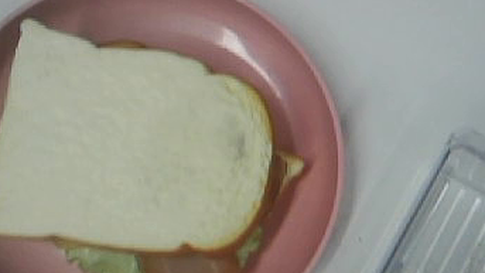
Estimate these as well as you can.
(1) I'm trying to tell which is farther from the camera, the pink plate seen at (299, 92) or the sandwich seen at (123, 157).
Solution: The pink plate.
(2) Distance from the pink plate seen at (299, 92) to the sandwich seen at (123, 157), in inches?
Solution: About 4.1 inches.
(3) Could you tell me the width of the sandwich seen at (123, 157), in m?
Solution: About 0.133 meters.
